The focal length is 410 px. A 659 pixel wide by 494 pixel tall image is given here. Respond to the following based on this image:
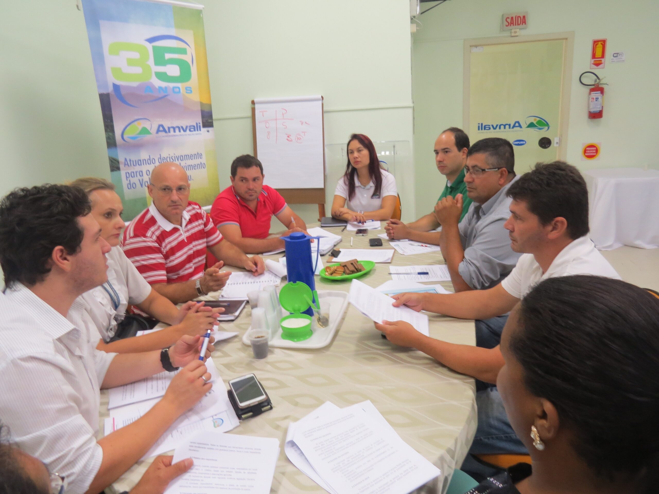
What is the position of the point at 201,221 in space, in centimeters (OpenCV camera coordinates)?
(-74, -15, 239)

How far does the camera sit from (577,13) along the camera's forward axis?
464 centimetres

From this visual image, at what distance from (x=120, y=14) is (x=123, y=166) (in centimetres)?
106

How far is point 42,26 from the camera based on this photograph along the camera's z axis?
2.78m

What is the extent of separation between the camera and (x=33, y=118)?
2.74 metres

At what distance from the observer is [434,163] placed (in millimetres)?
5348

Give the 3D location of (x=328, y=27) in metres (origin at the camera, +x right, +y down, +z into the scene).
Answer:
(-0.01, -2.09, 3.94)

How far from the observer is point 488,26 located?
4867 millimetres

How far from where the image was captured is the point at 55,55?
2.91 metres

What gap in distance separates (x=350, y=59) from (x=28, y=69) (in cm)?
259

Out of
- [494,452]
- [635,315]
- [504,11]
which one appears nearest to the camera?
[635,315]

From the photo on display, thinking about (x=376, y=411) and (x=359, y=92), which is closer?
(x=376, y=411)

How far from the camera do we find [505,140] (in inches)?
85.4

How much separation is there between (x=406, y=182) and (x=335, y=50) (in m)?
1.46

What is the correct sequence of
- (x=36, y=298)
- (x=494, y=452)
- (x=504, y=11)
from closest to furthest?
(x=36, y=298) < (x=494, y=452) < (x=504, y=11)

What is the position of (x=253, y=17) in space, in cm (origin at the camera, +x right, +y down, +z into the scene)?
(-75, -226, 405)

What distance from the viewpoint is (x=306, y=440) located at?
0.93 m

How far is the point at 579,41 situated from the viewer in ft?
15.4

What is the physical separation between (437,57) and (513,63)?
91cm

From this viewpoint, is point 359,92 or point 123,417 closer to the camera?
point 123,417

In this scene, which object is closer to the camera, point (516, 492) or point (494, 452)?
point (516, 492)

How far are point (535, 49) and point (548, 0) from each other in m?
0.50

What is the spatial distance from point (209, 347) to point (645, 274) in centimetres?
391
